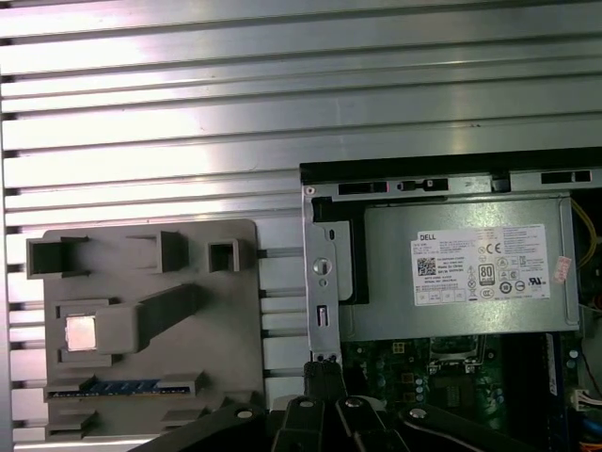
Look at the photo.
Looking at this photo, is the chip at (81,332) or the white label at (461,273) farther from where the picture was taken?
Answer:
chip
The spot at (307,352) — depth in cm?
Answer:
37.0
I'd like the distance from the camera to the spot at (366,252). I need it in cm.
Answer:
20.5
